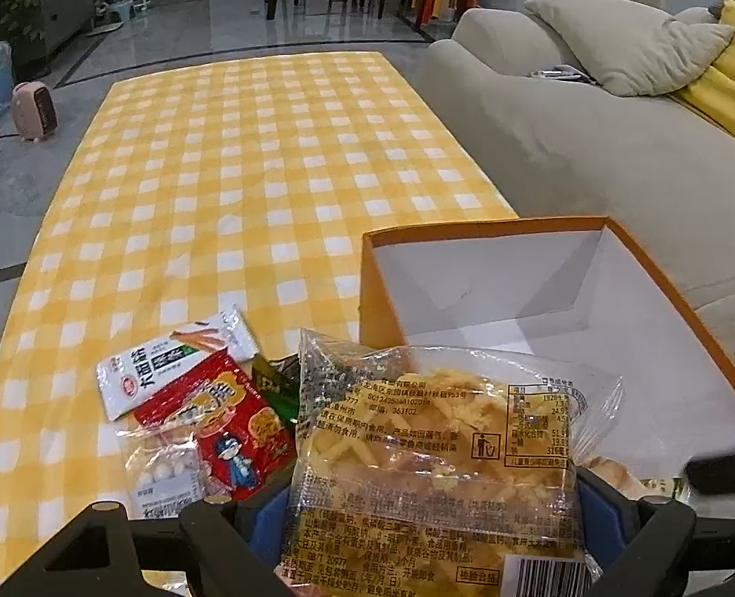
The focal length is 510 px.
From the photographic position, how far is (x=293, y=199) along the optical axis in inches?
23.33

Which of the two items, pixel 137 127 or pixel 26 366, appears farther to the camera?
pixel 137 127

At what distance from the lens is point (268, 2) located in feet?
9.725

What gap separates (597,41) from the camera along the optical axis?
1010mm

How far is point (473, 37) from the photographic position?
1.161m

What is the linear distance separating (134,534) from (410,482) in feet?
0.221

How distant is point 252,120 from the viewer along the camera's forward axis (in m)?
0.755

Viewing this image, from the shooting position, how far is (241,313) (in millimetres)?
449

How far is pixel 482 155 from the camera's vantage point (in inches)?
39.11

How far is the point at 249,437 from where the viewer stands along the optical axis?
332 millimetres

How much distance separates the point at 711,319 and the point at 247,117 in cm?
72.6

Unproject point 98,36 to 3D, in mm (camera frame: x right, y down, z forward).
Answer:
(-1943, -1866, 2920)

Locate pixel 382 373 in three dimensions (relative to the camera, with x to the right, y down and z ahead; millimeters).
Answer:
(4, 21, 142)

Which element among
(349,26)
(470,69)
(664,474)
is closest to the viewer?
(664,474)

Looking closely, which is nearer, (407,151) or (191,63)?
(407,151)

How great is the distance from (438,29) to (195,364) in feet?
9.520

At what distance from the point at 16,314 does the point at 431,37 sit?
274.3 cm

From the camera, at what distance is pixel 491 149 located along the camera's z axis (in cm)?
96.6

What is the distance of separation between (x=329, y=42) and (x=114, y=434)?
8.663 ft

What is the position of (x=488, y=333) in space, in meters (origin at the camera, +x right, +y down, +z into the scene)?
(0.105, 0.030, 0.440)

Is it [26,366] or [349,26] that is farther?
[349,26]

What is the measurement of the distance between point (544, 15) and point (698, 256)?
33.67 inches

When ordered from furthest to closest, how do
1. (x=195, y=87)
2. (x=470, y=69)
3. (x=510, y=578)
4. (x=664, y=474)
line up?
(x=470, y=69), (x=195, y=87), (x=664, y=474), (x=510, y=578)
